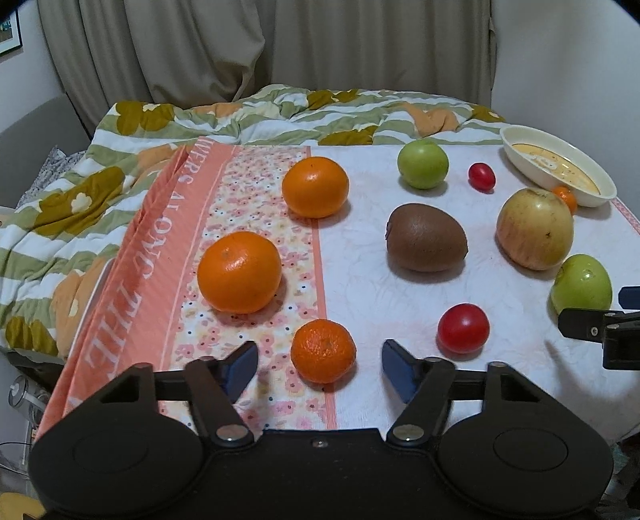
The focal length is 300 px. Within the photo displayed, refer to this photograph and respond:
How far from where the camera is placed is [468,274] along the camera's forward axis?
21.4cm

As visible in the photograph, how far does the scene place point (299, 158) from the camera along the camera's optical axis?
34.9cm

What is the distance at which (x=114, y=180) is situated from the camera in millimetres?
707

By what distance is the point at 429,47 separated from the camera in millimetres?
1064

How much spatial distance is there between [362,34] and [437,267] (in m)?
1.394

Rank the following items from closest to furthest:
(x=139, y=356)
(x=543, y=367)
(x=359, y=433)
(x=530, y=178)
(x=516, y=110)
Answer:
(x=359, y=433) < (x=543, y=367) < (x=139, y=356) < (x=530, y=178) < (x=516, y=110)

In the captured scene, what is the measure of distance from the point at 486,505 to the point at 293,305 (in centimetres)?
18.0

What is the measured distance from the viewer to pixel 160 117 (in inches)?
31.76

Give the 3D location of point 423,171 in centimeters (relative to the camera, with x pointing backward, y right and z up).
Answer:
(-26.4, 9.9, 10.4)

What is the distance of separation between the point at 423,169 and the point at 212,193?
0.741 feet

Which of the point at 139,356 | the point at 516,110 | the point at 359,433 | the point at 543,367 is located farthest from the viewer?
the point at 516,110

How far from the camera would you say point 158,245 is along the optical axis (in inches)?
10.18

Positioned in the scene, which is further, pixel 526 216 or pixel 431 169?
pixel 431 169

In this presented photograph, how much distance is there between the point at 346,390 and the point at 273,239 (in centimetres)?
14.3

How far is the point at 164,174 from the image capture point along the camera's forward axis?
30.9 centimetres

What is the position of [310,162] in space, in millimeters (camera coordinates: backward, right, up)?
(-245, -9, 101)

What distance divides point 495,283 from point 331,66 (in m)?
1.400

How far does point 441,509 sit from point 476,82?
5.572 ft

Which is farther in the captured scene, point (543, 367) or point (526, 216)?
point (526, 216)

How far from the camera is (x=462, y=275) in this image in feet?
0.698

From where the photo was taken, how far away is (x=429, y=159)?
0.851 ft

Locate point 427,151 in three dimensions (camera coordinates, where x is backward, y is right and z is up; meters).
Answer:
(-0.259, 0.104, 0.124)
